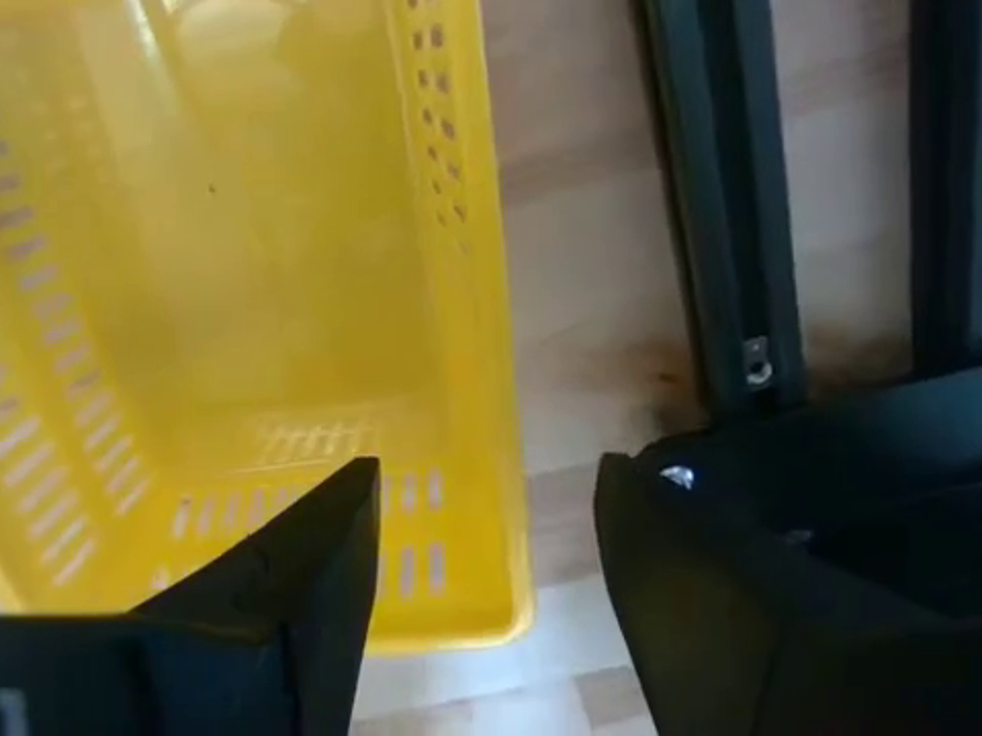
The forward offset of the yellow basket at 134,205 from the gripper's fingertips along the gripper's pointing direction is 0.067 metres.
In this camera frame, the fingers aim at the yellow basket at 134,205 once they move up.
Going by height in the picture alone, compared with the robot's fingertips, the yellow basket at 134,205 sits higher.
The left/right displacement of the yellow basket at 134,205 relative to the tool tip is 0.082 metres to the left.
